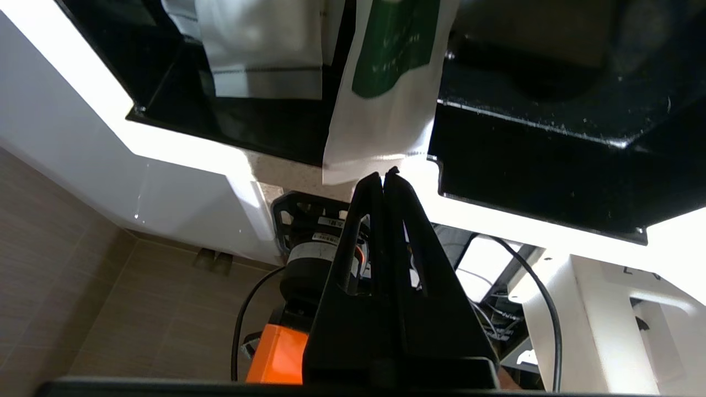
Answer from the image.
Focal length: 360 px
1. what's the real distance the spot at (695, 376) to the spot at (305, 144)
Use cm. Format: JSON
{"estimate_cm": 42.1}
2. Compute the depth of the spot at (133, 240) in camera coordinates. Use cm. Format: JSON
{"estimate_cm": 166.1}
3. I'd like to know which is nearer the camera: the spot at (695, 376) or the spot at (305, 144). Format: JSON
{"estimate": "spot at (305, 144)"}
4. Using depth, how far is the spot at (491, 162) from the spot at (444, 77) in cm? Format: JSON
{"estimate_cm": 3.9}
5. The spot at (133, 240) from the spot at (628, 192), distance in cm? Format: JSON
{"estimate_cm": 190.0}
